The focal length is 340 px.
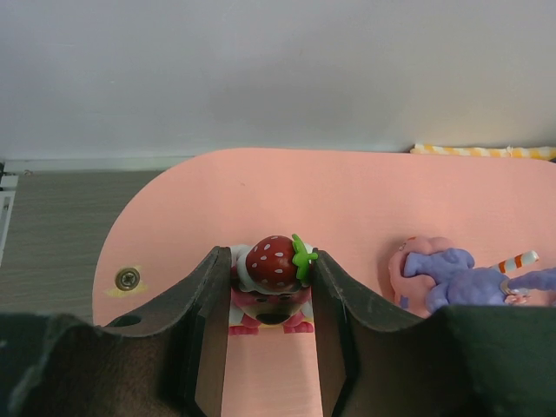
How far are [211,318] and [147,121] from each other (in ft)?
1.724

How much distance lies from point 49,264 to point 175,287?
0.541 metres

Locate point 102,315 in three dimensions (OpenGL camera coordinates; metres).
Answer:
(-0.093, -0.056, -0.179)

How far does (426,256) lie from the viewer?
19.3cm

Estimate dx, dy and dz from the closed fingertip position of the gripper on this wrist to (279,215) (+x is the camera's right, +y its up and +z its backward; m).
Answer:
(0.004, 0.015, -0.070)

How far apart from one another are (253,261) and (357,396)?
2.78 inches

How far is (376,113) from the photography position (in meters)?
0.603

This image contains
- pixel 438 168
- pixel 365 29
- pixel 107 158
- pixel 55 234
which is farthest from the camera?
pixel 107 158

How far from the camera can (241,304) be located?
0.145 meters

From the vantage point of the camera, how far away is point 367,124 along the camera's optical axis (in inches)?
24.81

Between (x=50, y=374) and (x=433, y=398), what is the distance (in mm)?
40

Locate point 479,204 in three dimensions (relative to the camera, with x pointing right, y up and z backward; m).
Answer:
(0.147, 0.004, -0.247)

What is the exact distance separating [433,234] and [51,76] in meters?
0.495

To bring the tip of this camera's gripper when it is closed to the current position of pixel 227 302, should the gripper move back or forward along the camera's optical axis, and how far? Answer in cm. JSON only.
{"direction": "back", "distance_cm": 3.3}

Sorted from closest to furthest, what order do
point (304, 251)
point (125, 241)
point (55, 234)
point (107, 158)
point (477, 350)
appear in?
point (477, 350) → point (304, 251) → point (125, 241) → point (55, 234) → point (107, 158)

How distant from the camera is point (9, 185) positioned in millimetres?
573

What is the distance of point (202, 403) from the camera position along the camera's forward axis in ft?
0.261

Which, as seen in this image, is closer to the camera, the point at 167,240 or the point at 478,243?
the point at 167,240

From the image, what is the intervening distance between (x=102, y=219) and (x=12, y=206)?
0.144 m

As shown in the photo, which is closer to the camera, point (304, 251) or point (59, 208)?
point (304, 251)

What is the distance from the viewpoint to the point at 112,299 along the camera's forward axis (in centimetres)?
18.4

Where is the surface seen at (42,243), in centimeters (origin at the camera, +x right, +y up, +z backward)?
(-37.4, -5.2, -53.3)

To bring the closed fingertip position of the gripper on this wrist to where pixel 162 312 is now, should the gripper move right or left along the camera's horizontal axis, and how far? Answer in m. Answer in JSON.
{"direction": "left", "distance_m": 0.022}

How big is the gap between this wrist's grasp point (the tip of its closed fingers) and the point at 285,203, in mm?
78

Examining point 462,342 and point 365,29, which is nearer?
point 462,342

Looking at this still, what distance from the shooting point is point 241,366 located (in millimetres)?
179

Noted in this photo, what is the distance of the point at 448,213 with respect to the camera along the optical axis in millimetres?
240
